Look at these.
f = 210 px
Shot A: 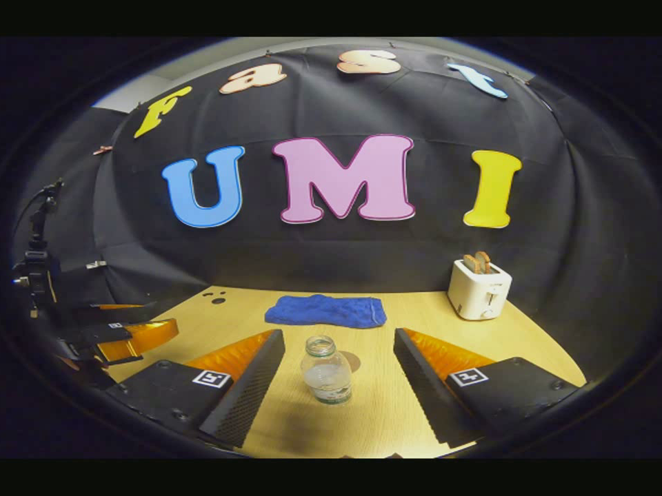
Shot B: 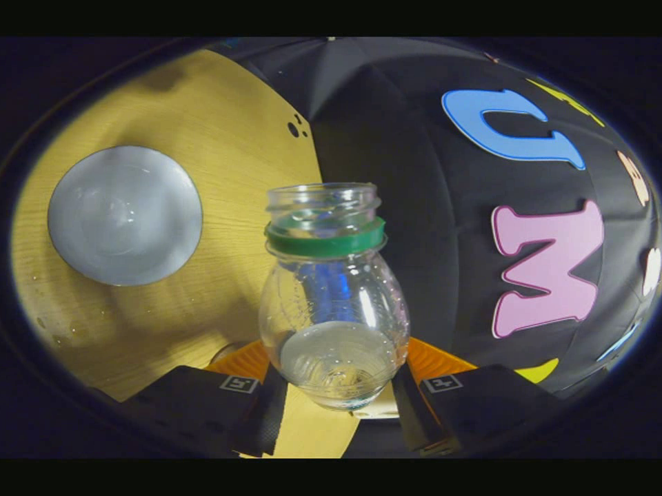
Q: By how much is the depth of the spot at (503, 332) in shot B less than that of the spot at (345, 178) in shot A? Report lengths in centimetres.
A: 21.8 centimetres
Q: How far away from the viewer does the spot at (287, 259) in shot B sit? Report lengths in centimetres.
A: 7.5 centimetres
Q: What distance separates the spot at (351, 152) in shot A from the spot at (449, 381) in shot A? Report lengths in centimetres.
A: 53.7 centimetres
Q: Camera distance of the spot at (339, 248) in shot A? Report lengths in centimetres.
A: 59.5 centimetres
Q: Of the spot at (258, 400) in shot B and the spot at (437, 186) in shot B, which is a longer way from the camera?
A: The spot at (437, 186) in shot B
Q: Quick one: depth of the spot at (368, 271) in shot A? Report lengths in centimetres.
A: 62.1 centimetres
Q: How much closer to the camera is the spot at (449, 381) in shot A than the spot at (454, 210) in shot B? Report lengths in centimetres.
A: 27.2 centimetres
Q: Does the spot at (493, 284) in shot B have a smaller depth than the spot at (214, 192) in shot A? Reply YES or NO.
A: YES
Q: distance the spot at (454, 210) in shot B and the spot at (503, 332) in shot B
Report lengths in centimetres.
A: 31.7 centimetres
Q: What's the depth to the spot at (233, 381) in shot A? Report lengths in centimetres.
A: 6.6 centimetres
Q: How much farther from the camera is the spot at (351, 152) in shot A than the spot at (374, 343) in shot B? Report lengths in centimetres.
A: 39.8 centimetres
